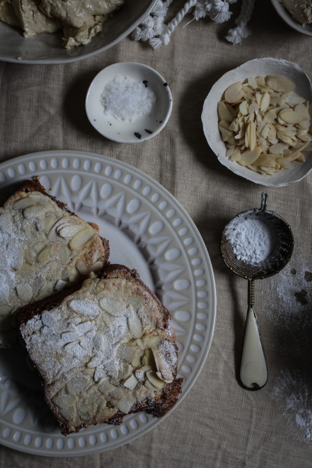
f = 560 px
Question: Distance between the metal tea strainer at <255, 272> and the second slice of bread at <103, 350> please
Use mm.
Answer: 150 mm

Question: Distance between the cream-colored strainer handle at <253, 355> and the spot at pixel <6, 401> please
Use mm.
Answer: 220 mm

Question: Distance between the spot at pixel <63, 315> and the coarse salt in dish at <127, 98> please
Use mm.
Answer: 199 mm

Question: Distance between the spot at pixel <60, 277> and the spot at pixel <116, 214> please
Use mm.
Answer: 78 mm

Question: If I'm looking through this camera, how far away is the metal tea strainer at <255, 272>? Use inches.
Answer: 19.3 in

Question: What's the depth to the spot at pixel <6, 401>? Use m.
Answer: 0.486 m

